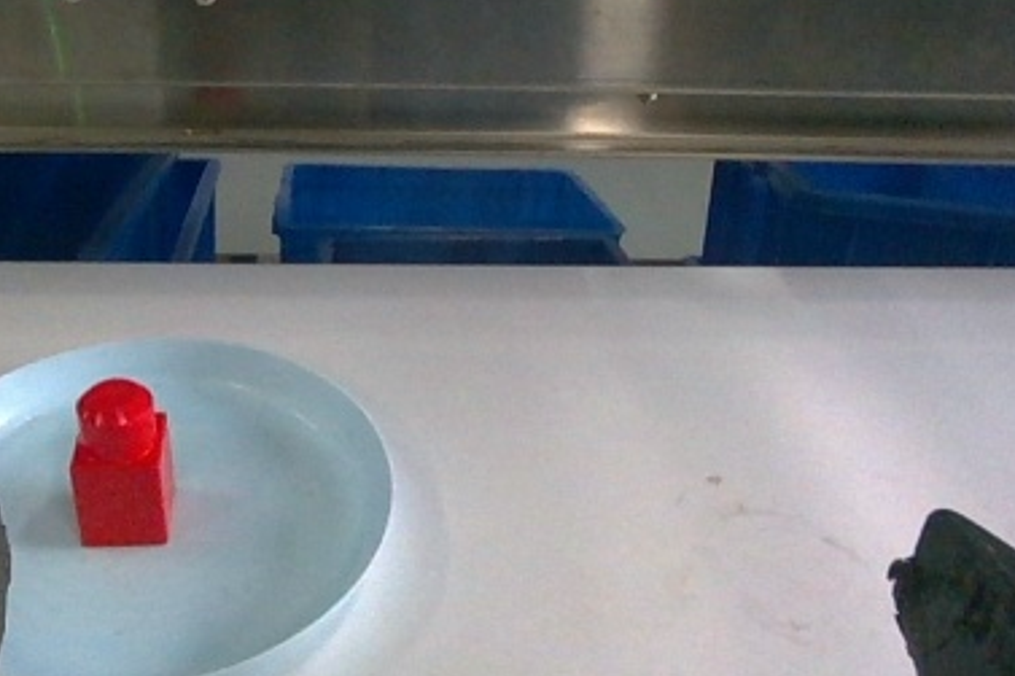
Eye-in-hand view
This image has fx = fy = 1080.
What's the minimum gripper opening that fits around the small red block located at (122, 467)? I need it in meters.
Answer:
0.035 meters.
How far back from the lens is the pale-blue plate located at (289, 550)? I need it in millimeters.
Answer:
384 millimeters.
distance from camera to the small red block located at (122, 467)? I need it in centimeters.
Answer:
36.3 centimeters.
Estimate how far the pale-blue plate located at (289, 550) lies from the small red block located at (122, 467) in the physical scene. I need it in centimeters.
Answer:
6.8 centimeters.
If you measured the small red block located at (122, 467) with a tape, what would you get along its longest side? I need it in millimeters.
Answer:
61 millimeters.
